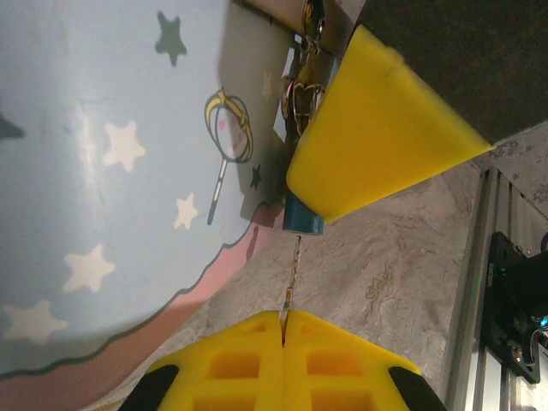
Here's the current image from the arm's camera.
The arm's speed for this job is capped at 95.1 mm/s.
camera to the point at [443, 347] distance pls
29.6 centimetres from the camera.
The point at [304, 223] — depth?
Close to 8.5 centimetres.
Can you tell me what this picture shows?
Yellow gripper fingers point toward a yellow tapered object and some shiny metallic items, beside a pale blue surface printed with stars and a wand, with a stone-patterned surface and a metal rail on the right.
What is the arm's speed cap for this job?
95.1 mm/s
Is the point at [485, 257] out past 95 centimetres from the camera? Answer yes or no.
no
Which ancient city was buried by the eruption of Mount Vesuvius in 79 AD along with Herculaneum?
Pompeii was buried by that eruption.
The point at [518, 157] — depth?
Close to 60.1 centimetres.
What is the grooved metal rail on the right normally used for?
building frames or machine structures
